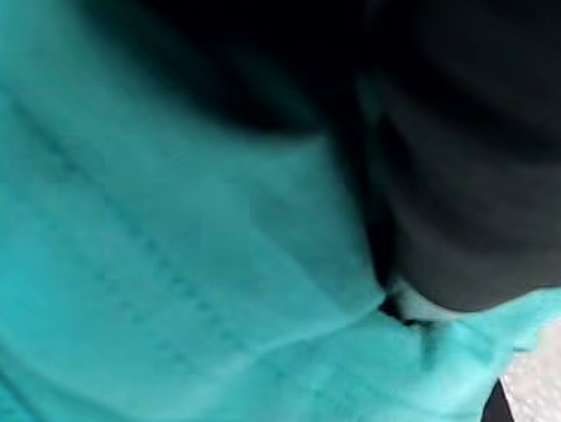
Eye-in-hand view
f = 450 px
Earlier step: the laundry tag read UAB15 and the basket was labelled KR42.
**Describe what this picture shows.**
A blurry close-up shows teal fabric with lines of stitching, next to dark, black-looking shapes.

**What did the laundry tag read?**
UAB15

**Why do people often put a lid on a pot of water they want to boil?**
The lid keeps heat in, so the water boils sooner.

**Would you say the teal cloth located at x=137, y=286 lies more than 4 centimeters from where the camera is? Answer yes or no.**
yes

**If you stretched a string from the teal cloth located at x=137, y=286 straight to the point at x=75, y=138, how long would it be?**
2.5 centimeters

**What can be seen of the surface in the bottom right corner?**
A small patch of a pale, speckled surface is visible there.

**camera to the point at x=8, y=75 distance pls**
7.7 centimeters

